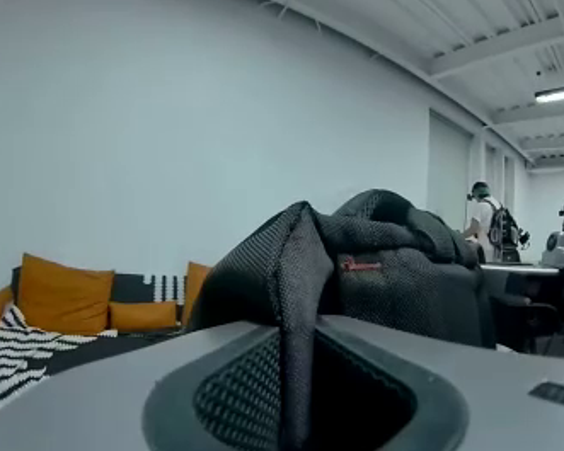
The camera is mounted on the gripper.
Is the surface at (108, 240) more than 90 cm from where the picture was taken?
yes
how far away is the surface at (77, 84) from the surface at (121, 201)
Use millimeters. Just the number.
695
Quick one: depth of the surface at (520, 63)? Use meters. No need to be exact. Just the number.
1.63
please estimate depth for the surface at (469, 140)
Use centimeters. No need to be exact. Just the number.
306
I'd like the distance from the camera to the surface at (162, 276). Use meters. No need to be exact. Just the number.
1.40
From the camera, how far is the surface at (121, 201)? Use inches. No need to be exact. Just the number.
50
